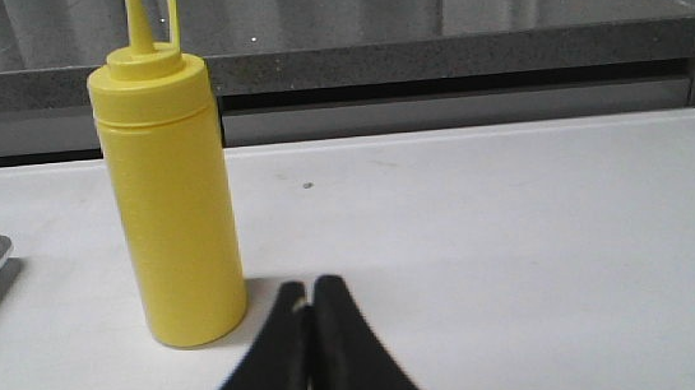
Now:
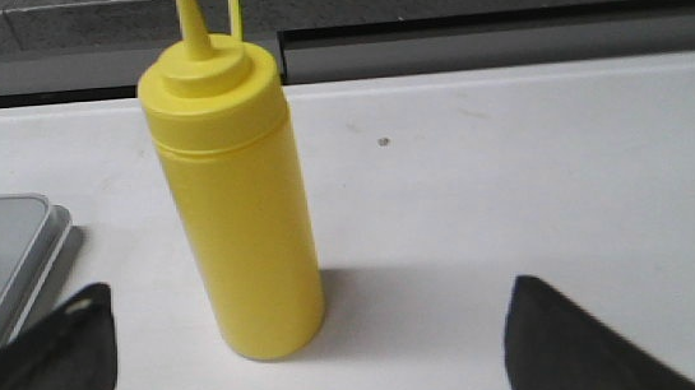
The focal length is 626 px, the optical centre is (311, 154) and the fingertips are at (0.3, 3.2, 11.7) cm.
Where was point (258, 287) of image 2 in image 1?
[183, 265]
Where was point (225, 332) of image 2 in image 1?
[151, 320]
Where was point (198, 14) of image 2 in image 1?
[143, 19]
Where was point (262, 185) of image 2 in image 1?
[189, 160]
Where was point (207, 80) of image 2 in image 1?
[146, 66]
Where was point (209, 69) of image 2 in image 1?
[149, 58]
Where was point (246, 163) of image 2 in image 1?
[176, 138]
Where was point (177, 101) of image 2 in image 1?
[121, 83]
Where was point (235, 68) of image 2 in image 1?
[171, 59]
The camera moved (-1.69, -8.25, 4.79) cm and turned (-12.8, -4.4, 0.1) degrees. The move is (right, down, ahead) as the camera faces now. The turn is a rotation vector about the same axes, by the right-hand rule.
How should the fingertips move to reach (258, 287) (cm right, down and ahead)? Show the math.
In image 1: (183, 265)
Lens distortion: small
With the camera's turn undone = (183, 265) rotated by (12.8, 4.4, -0.1) degrees = (234, 124)
Shift in y = 124 - 287 = -163 px
Pixels from centre = 124 - 154 = -30 px
Depth = (focal length · move down - pixels from centre · move ahead) / shift = (626 · (-8.25) - (-30) · 4.79) / (-163) = (-5164.5 - (-143.7)) / (-163) = -5020.8 / (-163) = 30.8 cm
Right of the camera = (x - centre x) · depth / focal length = (258 - 311) · 30.8 / 626 = -2.6 cm
Down from the camera = (y - centre y) · depth / focal length = (287 - 154) · 30.8 / 626 = 6.5 cm
Offset = (right, down, depth) - fingertips = (-2.6, 6.5, 30.8) - (0.3, 3.2, 11.7) = (-2.9, 3.3, 19.1) cm
Is that point where the fingertips would close? no
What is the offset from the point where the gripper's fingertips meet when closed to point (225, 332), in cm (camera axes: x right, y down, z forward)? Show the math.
In image 1: (151, 320)
Lens distortion: small
With the camera's turn undone = (151, 320) rotated by (12.8, 4.4, -0.1) degrees = (206, 175)
Shift in y = 175 - 332 = -157 px
Pixels from centre = 175 - 154 = 21 px
Depth = (focal length · move down - pixels from centre · move ahead) / shift = (626 · (-8.25) - 21 · 4.79) / (-157) = (-5164.5 - 100.59) / (-157) = -5265.09 / (-157) = 33.5 cm
Right of the camera = (x - centre x) · depth / focal length = (225 - 311) · 33.5 / 626 = -4.6 cm
Down from the camera = (y - centre y) · depth / focal length = (332 - 154) · 33.5 / 626 = 9.5 cm
Offset = (right, down, depth) - fingertips = (-4.6, 9.5, 33.5) - (0.3, 3.2, 11.7) = (-4.9, 6.3, 21.8) cm
Is that point where the fingertips would close? no
